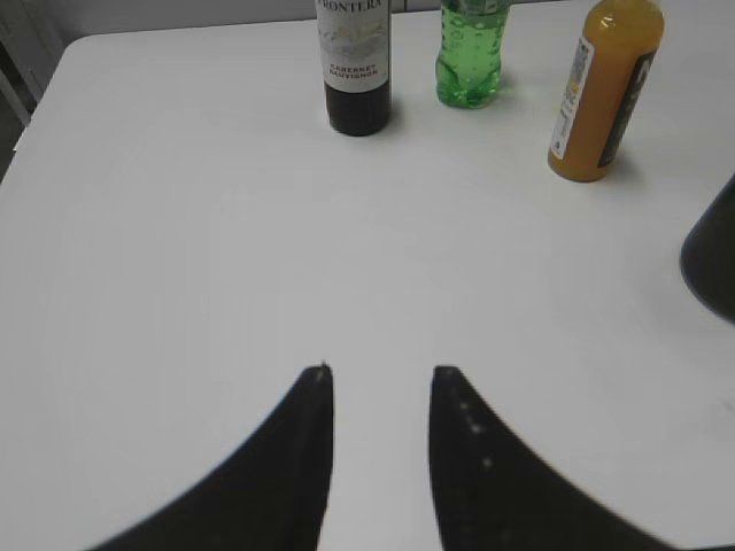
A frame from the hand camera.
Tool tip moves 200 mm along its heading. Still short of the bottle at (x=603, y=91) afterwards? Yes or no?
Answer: yes
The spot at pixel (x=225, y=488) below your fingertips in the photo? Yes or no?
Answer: Yes.
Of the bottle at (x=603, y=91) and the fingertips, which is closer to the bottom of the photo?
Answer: The fingertips are nearer the bottom of the photo than the bottle at (x=603, y=91).
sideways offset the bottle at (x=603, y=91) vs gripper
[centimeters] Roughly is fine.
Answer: Approximately 17 cm to the right.
